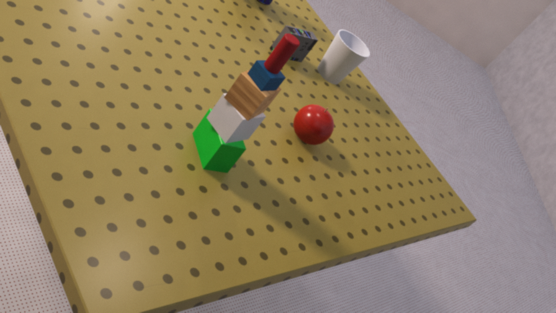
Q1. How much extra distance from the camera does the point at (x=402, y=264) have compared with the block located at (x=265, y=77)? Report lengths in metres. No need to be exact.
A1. 1.6 m.

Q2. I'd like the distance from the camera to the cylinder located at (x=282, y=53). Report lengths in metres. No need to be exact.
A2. 0.8 m.

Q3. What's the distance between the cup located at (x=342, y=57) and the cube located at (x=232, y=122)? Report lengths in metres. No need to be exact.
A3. 0.5 m.

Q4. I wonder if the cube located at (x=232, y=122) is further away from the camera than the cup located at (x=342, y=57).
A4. No.

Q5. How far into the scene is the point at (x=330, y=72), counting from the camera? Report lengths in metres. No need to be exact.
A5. 1.3 m.

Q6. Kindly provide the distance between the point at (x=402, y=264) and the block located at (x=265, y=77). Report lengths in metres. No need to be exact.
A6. 1.8 m.

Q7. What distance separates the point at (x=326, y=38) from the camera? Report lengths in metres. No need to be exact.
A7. 1.5 m.

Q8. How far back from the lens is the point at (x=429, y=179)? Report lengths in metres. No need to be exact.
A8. 1.3 m.

